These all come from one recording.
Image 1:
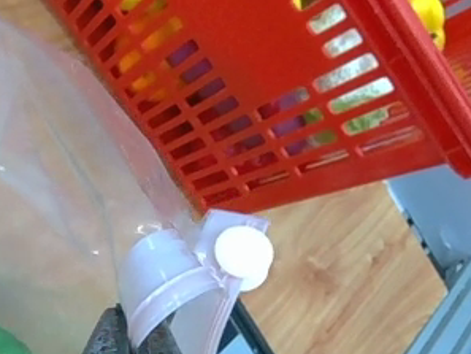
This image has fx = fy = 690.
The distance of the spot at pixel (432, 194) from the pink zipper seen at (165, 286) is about 28.0 inches.
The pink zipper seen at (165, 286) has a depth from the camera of 5.1 inches.
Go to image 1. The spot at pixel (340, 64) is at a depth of 15.7 inches.
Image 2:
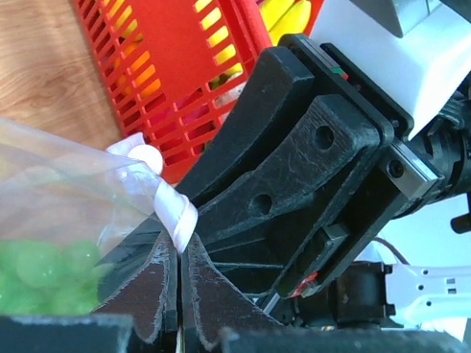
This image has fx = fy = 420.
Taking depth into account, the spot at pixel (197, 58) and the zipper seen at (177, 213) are 9.5 inches apart.
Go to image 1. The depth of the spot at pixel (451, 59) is 23.4 inches.
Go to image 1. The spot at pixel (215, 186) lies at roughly 20.2 inches from the camera.
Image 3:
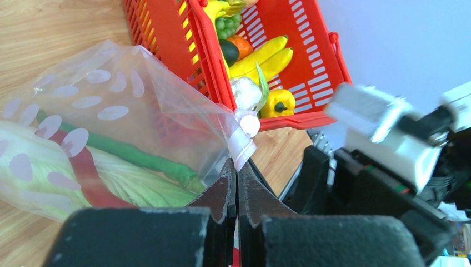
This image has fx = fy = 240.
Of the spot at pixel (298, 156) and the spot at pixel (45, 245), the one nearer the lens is the spot at pixel (45, 245).
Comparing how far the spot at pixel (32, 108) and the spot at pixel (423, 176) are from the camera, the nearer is the spot at pixel (423, 176).
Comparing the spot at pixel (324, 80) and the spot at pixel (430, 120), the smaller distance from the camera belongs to the spot at pixel (430, 120).
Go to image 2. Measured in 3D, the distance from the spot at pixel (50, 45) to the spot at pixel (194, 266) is 16.8 inches.
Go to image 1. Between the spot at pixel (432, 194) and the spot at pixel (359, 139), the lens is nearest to the spot at pixel (359, 139).
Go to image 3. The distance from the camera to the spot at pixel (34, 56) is 13.4 inches.
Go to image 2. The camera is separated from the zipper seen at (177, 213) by 5.3 inches.
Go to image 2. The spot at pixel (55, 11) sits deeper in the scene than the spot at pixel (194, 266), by 14.0 inches.
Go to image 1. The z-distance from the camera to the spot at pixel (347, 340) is 24.3 inches.
